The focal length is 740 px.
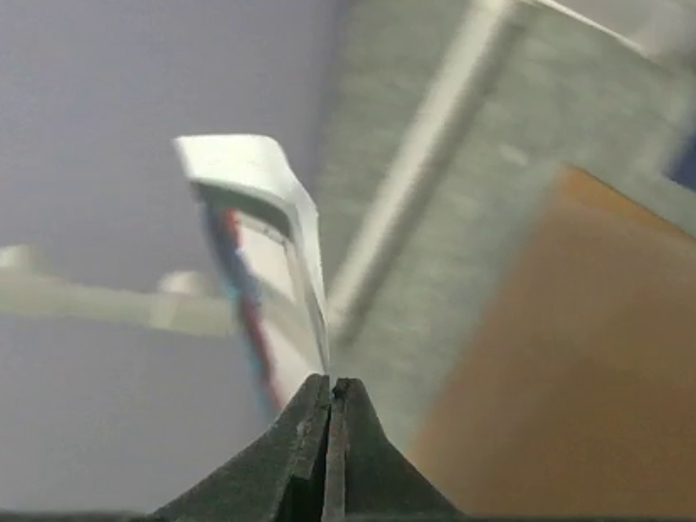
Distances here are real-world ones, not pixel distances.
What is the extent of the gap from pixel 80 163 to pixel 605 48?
50.6 cm

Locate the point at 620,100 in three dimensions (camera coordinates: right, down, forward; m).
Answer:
(0.181, -0.106, 0.486)

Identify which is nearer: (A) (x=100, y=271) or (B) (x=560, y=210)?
(B) (x=560, y=210)

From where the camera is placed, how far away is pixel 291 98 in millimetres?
860

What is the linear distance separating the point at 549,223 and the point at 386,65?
32.3 cm

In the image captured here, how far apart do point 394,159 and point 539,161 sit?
0.20m

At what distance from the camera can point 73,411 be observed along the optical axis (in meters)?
0.74

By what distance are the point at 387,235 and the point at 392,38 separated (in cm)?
22.7

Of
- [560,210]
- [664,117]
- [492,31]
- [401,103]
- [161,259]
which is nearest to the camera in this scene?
[664,117]

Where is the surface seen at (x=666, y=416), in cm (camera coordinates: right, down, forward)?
(18.0, 8.8, 40.4)

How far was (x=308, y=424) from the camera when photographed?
11.2cm

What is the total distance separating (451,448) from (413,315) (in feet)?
0.42

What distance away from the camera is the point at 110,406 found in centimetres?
75.6

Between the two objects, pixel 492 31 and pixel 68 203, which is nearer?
pixel 492 31

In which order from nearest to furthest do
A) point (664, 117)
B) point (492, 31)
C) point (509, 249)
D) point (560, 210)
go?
1. point (664, 117)
2. point (560, 210)
3. point (509, 249)
4. point (492, 31)

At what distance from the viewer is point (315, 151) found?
0.87 metres

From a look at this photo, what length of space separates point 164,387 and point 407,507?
0.74m

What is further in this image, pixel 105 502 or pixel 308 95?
pixel 308 95

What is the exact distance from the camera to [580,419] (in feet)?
1.49

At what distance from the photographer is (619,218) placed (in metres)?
0.46

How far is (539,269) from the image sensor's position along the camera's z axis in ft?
1.68

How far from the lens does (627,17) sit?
0.41m

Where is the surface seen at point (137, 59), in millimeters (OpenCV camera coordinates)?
(-217, -207, 772)
